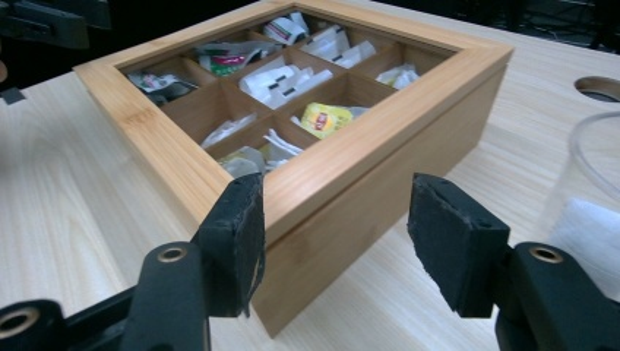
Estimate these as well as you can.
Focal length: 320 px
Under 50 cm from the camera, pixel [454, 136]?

yep

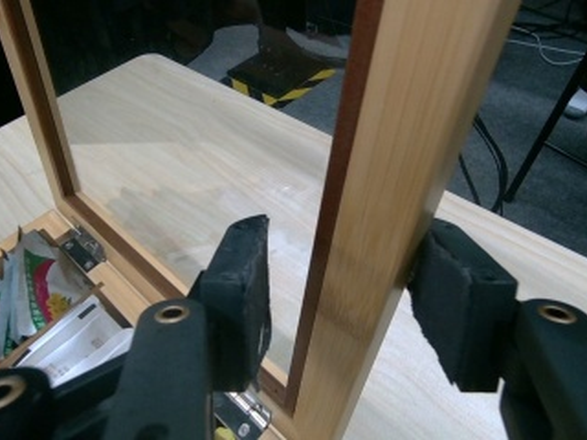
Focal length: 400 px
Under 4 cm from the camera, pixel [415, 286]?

nope

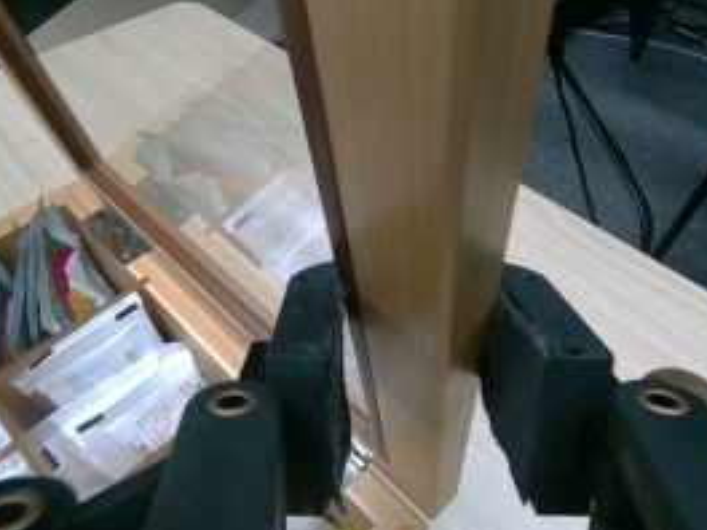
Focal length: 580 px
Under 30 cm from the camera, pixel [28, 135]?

nope

